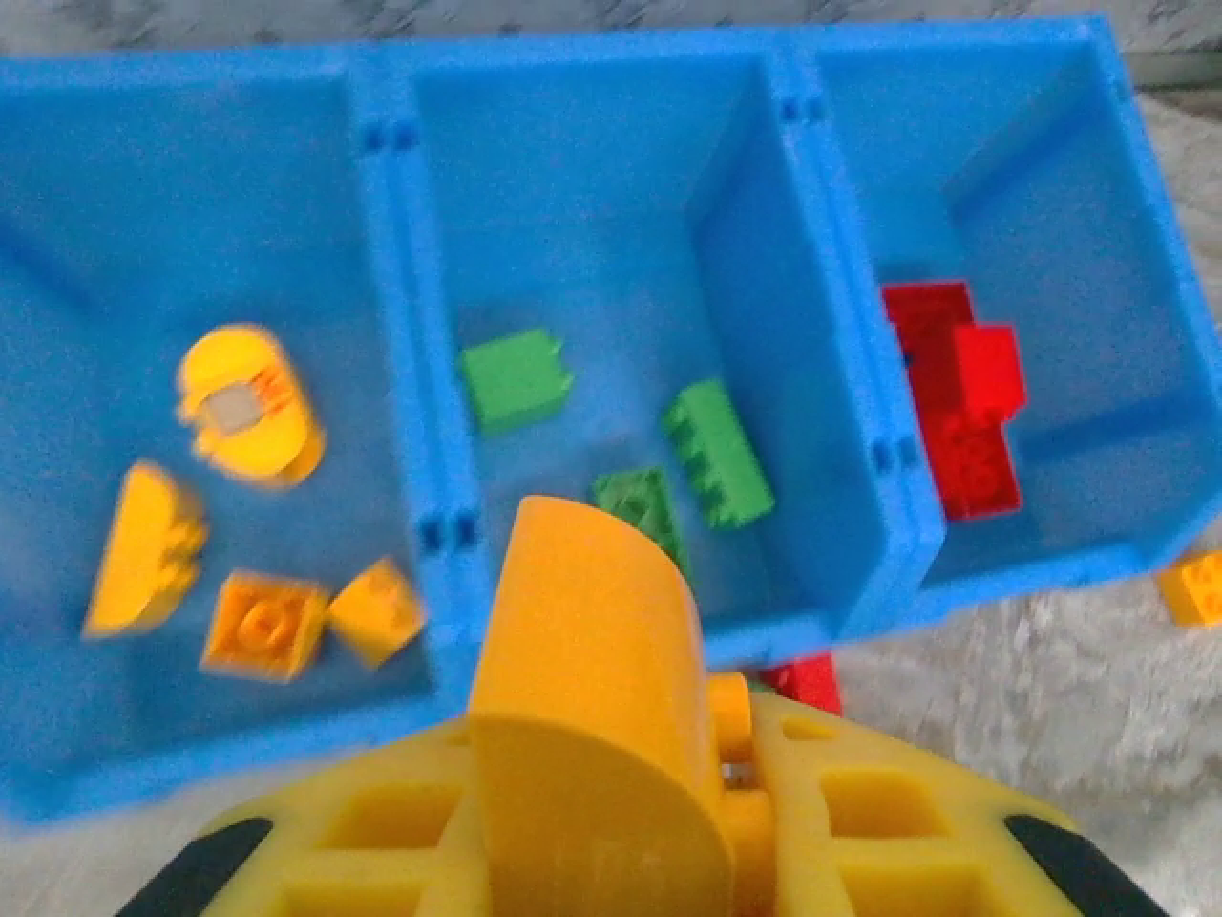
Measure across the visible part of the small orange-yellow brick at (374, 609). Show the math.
Actual size ~ 3.2 cm
Edge pixels: (352, 583), (403, 645)
Size in the image = sqrt((403 - 352)**2 + (645 - 583)**2) = 80 px
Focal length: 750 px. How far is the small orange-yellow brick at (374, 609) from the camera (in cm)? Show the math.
Depth = focal length * actual size / size in the image = 750 * 3.2 / 80 = 30.0 cm
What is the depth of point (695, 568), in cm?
35.1
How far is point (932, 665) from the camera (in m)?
0.365
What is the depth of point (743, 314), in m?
0.339
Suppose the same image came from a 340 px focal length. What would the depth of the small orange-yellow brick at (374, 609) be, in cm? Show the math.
Depth = focal length * actual size / size in the image = 340 * 3.2 / 80 = 13.6 cm
